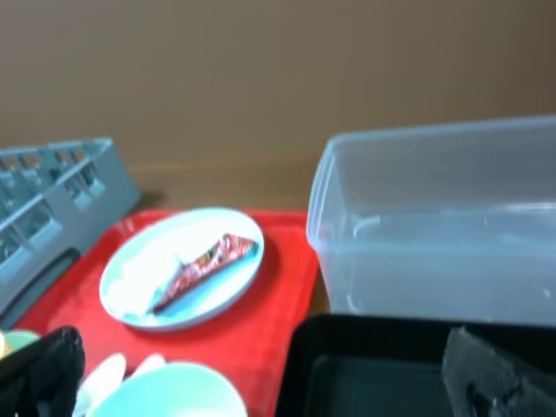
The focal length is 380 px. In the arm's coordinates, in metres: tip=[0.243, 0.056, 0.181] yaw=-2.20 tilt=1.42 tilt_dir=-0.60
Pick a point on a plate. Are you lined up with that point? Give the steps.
Plate: pixel (169, 243)
Spot straight below the gripper: below the image
Offset right in the image ≈ -0.160 m
Offset up in the image ≈ 0.309 m
Image right, in the arm's axes = (cos(yaw), sin(yaw)) = (cos(-2.20), sin(-2.20)) = (-0.589, -0.808)
Image up, in the arm's axes = (-sin(yaw), cos(yaw)) = (0.808, -0.589)
Move = offset right · image right + offset up · image up = -0.160 · (-0.589, -0.808) + 0.309 · (0.808, -0.589) = (0.344, -0.053) m
Target = tip + move = (0.243, 0.056) + (0.344, -0.053) = (0.587, 0.003) m
Distance to move = √(0.344² + (-0.053)²) = 0.348 m
Lined up (within 0.02 m)? 0.348 ≥ 0.02, so no
